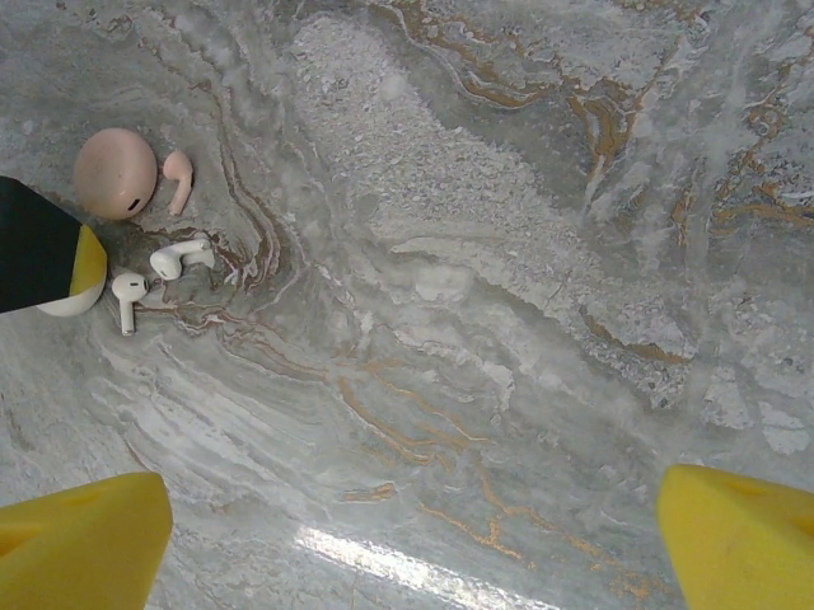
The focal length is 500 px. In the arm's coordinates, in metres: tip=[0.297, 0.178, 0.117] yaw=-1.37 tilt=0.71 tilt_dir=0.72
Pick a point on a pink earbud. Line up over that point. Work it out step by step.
Pink earbud: pixel (179, 167)
Spot straight below the gripper: (519, 437)
Offset right in the picture ≈ -0.163 m
Offset up in the picture ≈ 0.133 m
Picture right, in the arm's axes = (cos(yaw), sin(yaw)) = (cos(-1.37), sin(-1.37)) = (0.199, -0.980)
Picture up, in the arm's axes = (-sin(yaw), cos(yaw)) = (0.980, 0.199)
Move = offset right * picture right + offset up * picture up = -0.163 * (0.199, -0.980) + 0.133 * (0.980, 0.199) = (0.098, 0.186) m
Goal = tip + move = (0.297, 0.178) + (0.098, 0.186) = (0.395, 0.364) m
Distance to move = sqrt(0.098^2 + 0.186^2) = 0.210 m
Already lined up (within 0.02 m)? 0.210 >= 0.02, so no
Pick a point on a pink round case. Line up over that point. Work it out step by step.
Pink round case: pixel (113, 172)
Spot straight below the gripper: (519, 437)
Offset right in the picture ≈ -0.197 m
Offset up in the picture ≈ 0.132 m
Picture right, in the arm's axes = (cos(yaw), sin(yaw)) = (cos(-1.37), sin(-1.37)) = (0.199, -0.980)
Picture up, in the arm's axes = (-sin(yaw), cos(yaw)) = (0.980, 0.199)
Move = offset right * picture right + offset up * picture up = -0.197 * (0.199, -0.980) + 0.132 * (0.980, 0.199) = (0.090, 0.219) m
Goal = tip + move = (0.297, 0.178) + (0.090, 0.219) = (0.387, 0.397) m
Distance to move = sqrt(0.090^2 + 0.219^2) = 0.237 m
Already lined up (within 0.02 m)? 0.237 >= 0.02, so no
